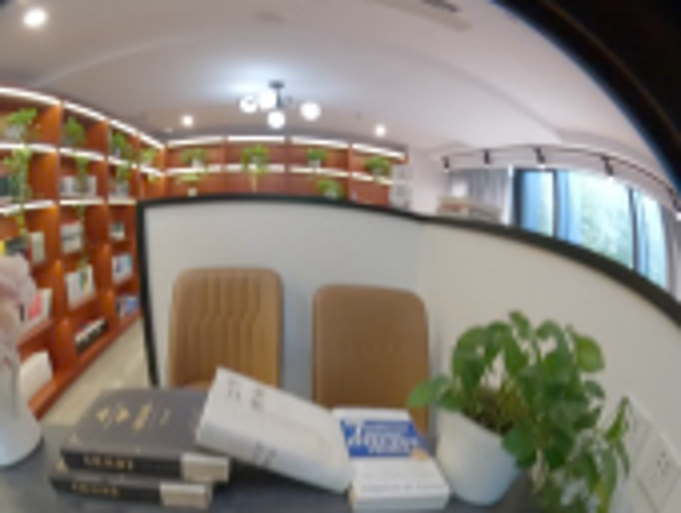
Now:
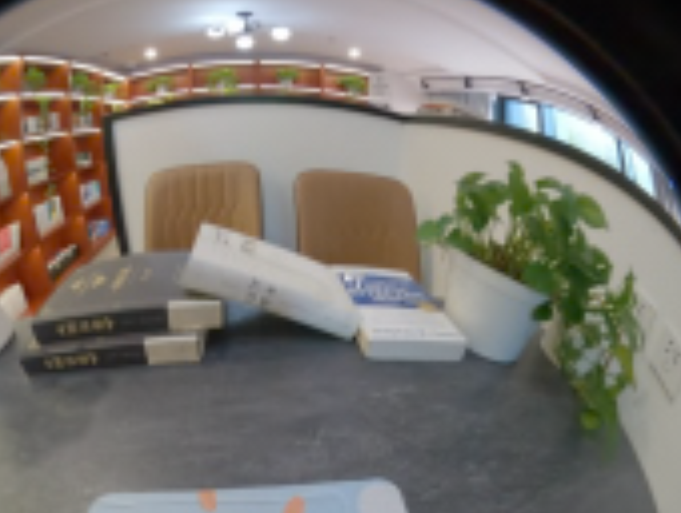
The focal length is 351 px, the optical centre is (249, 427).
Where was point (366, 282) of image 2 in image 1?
[366, 427]
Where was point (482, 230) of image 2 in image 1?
[476, 384]
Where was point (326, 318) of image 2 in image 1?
[321, 475]
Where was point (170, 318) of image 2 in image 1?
[183, 469]
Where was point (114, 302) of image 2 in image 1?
[135, 445]
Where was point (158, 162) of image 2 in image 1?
[186, 259]
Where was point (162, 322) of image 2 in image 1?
[176, 471]
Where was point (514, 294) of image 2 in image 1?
[499, 448]
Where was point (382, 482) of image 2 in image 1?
out of view
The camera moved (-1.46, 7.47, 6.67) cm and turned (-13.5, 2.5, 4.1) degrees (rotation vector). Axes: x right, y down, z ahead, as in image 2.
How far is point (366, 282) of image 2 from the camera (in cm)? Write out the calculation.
In image 1: (366, 427)
Lens distortion: too large to triangulate
Depth: about 46.3 cm
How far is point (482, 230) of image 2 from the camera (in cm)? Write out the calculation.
In image 1: (476, 384)
Lens distortion: too large to triangulate
Depth: about 28.1 cm
